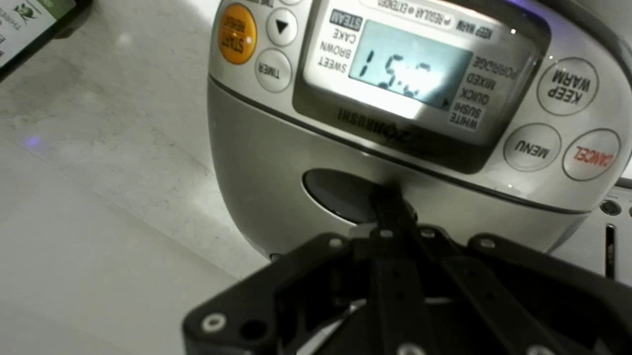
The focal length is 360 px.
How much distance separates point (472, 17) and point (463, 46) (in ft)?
0.034

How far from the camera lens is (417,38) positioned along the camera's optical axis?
0.462 ft

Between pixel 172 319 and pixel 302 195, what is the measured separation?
60.4cm

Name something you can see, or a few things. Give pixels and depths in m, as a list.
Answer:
- lit rectangular display [419, 54]: 0.142 m
- orange oval start button [238, 33]: 0.161 m

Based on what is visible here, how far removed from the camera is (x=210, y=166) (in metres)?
0.741

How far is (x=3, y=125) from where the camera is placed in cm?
58.0

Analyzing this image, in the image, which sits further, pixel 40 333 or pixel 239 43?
pixel 40 333

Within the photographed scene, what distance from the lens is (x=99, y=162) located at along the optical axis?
658mm

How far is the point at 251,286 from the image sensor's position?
9.8cm

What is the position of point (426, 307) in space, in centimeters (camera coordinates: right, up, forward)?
(2.5, -3.0, 8.4)

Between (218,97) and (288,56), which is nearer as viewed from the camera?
(288,56)

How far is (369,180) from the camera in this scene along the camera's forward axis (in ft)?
0.544

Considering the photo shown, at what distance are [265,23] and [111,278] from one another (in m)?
0.622

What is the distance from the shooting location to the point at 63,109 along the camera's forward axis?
24.35 inches

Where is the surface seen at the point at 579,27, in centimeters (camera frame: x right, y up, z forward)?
(9.3, 5.4, 13.0)

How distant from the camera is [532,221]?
0.528 ft

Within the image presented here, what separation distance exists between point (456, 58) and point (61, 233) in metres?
0.669

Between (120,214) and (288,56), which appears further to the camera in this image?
(120,214)
